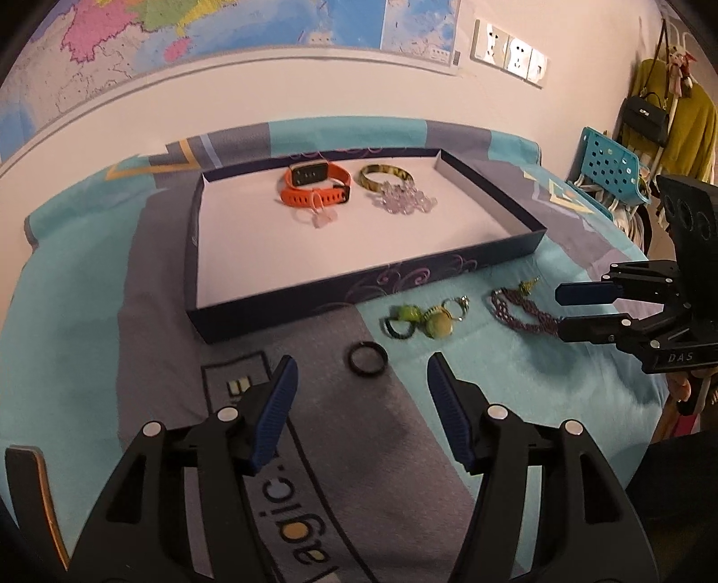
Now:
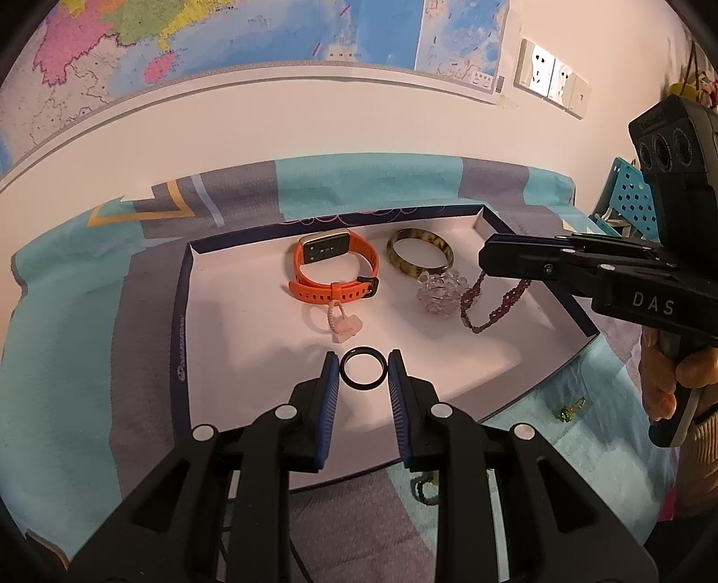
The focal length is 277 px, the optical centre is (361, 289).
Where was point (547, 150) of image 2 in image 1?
[509, 116]
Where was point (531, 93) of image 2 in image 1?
[488, 65]
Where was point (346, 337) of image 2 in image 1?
[325, 222]
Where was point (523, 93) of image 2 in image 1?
[479, 65]
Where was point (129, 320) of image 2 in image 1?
[146, 234]
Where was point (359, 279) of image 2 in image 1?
[334, 186]
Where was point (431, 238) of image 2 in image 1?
[395, 172]
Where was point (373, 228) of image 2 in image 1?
[347, 163]
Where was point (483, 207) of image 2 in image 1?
[440, 150]
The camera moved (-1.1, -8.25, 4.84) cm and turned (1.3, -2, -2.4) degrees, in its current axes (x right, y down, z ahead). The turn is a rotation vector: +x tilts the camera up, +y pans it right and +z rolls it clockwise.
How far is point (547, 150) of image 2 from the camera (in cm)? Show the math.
In image 1: (509, 116)
Lens distortion: too large to triangulate
Depth by eye ≈ 40.0 cm
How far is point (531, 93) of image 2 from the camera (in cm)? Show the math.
In image 1: (488, 65)
Lens distortion: too large to triangulate
Depth by eye ≈ 29.9 cm
